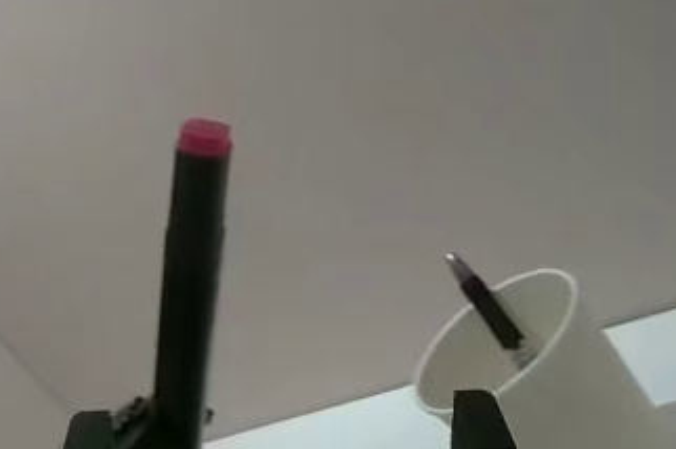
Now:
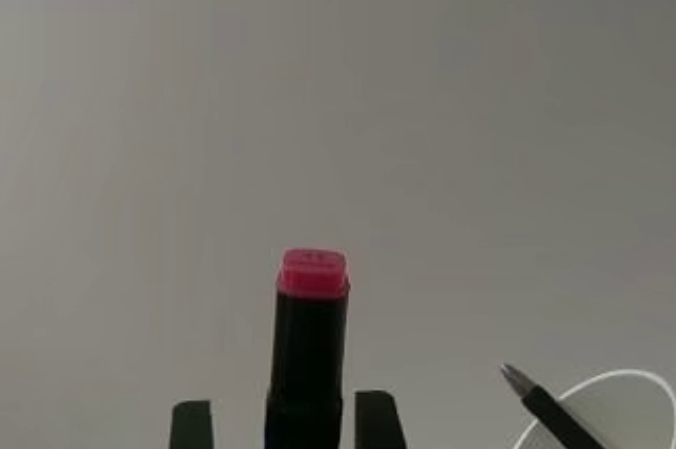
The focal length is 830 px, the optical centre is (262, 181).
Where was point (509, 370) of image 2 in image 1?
[455, 260]
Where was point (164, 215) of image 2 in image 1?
[184, 94]
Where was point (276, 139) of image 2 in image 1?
[285, 34]
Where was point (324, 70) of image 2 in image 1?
out of view
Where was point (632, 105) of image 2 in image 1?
[604, 34]
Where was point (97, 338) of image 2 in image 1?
[121, 201]
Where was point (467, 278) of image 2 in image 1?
[446, 178]
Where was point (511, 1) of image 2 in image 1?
out of view
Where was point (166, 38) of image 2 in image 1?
out of view
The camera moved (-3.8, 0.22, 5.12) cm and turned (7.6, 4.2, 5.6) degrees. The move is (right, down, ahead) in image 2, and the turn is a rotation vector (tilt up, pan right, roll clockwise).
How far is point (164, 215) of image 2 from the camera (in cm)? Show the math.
Same point in image 1: (184, 94)
Lens distortion: small
Without the rotation = (184, 94) rotated by (-7.6, -4.2, -5.6) degrees = (120, 215)
Shift in x = 120 - 164 = -44 px
Pixels from centre = 120 - 262 = -142 px
Depth = (focal length · move right - pixels from centre · move ahead) / shift = (830 · (-3.8) - (-142) · 5.12) / (-44) = (-3154 - (-727.04)) / (-44) = -2426.96 / (-44) = 55.2 cm
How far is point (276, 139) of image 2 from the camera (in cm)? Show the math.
Same point in image 1: (285, 34)
Lens distortion: small
Without the rotation = (285, 34) rotated by (-7.6, -4.2, -5.6) degrees = (215, 147)
Shift in x = 215 - 276 = -61 px
Pixels from centre = 215 - 262 = -47 px
Depth = (focal length · move right - pixels from centre · move ahead) / shift = (830 · (-3.8) - (-47) · 5.12) / (-61) = (-3154 - (-240.64)) / (-61) = -2913.36 / (-61) = 47.8 cm
